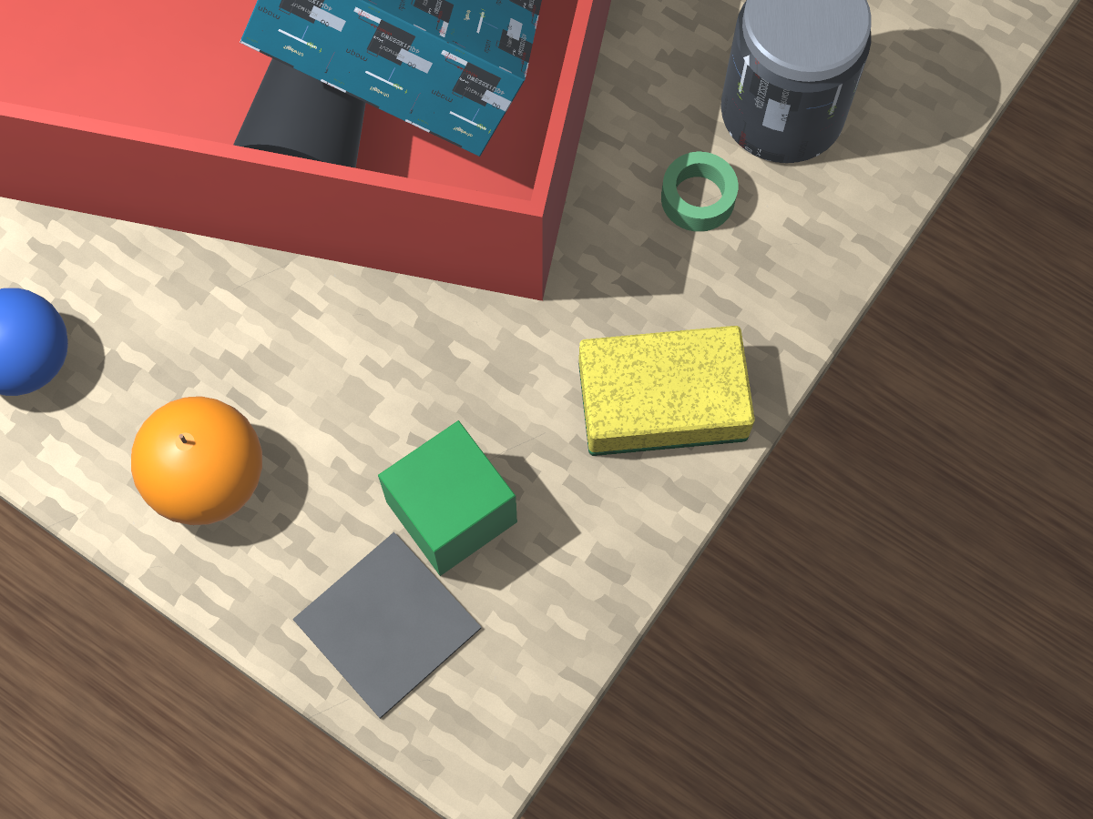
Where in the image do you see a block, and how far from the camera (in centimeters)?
(449, 497), 94.4 centimeters

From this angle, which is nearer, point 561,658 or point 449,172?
point 561,658

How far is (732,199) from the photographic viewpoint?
105.3 cm

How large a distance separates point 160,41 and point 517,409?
0.362 metres

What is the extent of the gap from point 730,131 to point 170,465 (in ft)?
1.401

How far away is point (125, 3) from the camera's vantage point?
112.2cm

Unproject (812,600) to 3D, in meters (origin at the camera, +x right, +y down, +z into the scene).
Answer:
(0.298, 0.214, 1.826)

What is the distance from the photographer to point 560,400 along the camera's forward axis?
3.366 ft

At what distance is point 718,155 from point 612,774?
88.1cm

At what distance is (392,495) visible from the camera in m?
0.948

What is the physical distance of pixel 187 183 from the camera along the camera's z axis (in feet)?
3.261

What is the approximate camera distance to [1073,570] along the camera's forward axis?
72.36 inches

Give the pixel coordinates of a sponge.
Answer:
(665, 390)

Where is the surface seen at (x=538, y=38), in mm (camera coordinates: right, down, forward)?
(-5, -254, 1113)

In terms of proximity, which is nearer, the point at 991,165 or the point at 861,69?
the point at 861,69

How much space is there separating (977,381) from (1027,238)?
0.662ft

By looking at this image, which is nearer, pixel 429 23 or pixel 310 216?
pixel 429 23

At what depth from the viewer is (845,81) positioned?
3.266ft

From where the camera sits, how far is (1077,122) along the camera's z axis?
203.4cm
